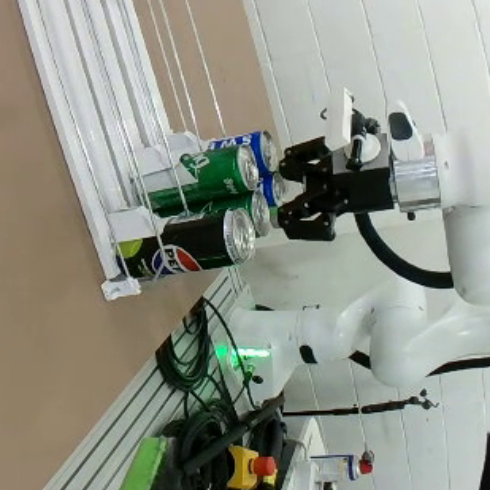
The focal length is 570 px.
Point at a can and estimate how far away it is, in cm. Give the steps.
Pixel: (218, 240)
Edges: (118, 256), (255, 233)
Apparent size = √((255 - 118)² + (256 - 233)²) = 139 px
Real size ≈ 13.9 cm
Depth = focal length · real size / apparent size = 570 · 13.9 / 139 = 57.0 cm
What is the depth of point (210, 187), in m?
0.592
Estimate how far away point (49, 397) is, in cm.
47.7
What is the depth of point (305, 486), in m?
1.228
